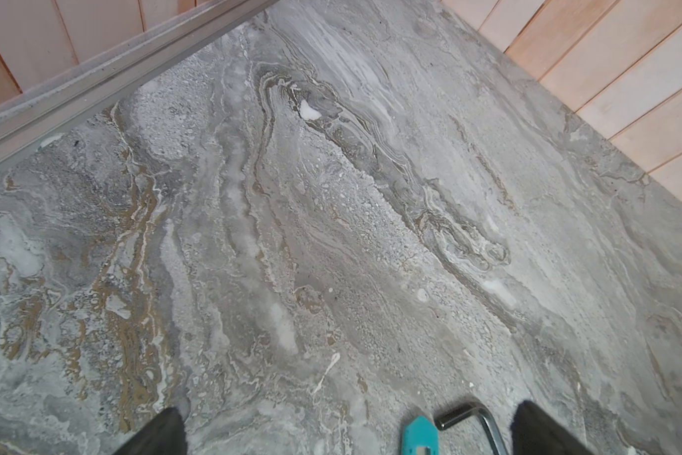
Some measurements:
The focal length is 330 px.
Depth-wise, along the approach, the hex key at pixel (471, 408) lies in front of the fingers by 10.2 centimeters.
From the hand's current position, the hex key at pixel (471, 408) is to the right.
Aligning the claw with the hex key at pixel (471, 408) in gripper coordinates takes 9.2 centimeters to the right and 12.9 centimeters down.
